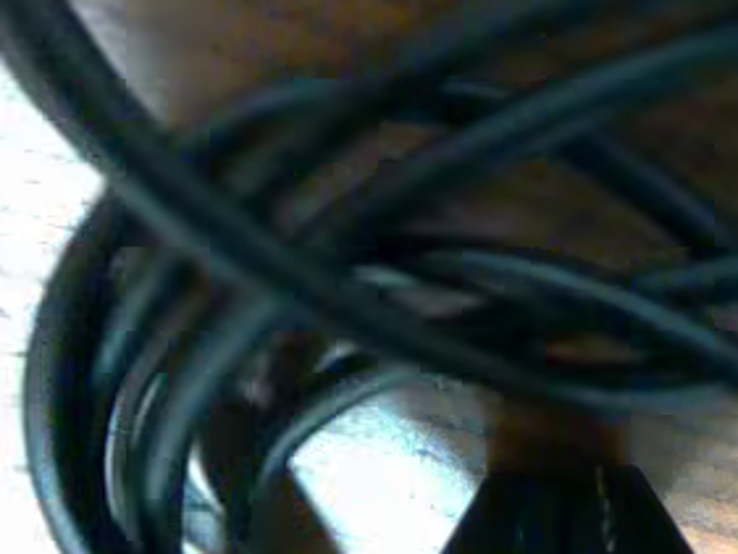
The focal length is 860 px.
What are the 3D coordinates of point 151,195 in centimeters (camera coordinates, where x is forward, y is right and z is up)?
(7.7, -1.8, 0.7)

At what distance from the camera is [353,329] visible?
0.080 m

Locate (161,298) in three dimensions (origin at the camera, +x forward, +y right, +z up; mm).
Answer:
(82, -18, -2)

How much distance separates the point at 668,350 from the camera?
79 millimetres

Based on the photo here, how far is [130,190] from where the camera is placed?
0.078m

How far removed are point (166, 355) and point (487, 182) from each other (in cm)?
3.4

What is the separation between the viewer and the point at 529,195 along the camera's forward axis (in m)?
0.076

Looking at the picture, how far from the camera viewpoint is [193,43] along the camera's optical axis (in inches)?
2.87

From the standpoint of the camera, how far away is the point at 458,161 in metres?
0.072

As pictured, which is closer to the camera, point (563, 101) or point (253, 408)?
point (563, 101)

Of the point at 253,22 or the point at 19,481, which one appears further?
the point at 19,481

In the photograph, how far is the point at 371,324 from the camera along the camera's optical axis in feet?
0.260

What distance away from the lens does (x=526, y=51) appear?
2.73 inches

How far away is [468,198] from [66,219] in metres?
0.035

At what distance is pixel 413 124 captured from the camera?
2.87 inches

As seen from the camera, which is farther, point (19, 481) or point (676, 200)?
point (19, 481)

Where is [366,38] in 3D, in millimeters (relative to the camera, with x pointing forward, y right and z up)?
(71, 0, 20)

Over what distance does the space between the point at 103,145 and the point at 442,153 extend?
0.092 ft

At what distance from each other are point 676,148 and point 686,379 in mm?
24
